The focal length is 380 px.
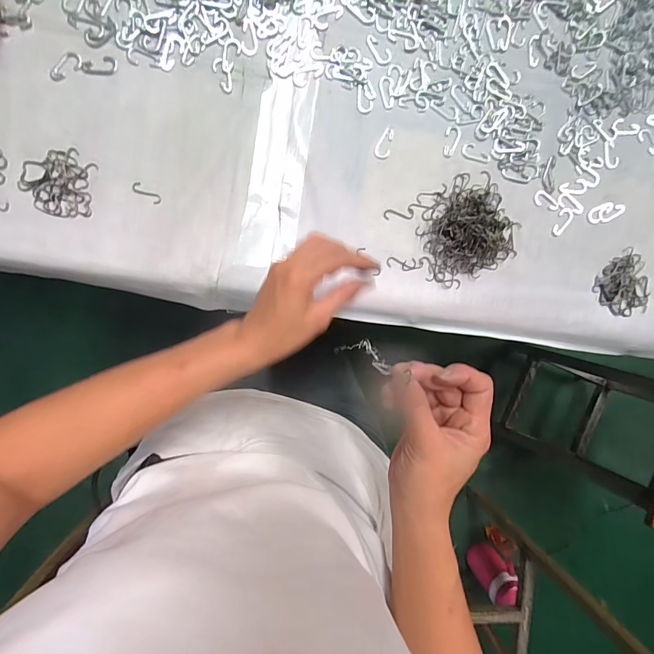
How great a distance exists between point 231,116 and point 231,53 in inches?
2.69

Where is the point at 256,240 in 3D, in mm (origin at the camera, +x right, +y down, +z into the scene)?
(-83, -101, 442)

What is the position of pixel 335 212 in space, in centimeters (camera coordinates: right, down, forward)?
(1.0, -13.5, 44.7)

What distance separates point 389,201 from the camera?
0.46 m

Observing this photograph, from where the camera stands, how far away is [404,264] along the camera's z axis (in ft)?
1.52

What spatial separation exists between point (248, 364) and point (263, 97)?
317 millimetres

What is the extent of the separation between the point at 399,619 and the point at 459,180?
452 millimetres

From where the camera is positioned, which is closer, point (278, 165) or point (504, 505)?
point (278, 165)

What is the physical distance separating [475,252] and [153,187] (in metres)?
0.38

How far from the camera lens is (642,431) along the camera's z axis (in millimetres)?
1503

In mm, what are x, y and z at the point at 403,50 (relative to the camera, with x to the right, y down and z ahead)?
(90, -325, 446)

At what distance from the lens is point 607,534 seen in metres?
1.40

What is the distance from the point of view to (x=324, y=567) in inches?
8.85

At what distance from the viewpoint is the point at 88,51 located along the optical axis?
0.41 m

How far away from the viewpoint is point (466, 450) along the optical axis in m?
0.27

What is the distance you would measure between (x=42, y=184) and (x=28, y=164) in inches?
0.97

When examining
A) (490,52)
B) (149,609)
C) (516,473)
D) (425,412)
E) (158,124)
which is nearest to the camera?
(149,609)

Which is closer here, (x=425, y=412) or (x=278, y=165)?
(x=425, y=412)

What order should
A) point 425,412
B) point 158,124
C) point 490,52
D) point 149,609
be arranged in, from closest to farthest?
point 149,609, point 425,412, point 158,124, point 490,52

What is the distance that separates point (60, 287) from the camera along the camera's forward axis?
121.1cm

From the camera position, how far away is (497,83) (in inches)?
18.11

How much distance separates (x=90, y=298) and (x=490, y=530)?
1.58m

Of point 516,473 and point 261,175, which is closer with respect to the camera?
point 261,175
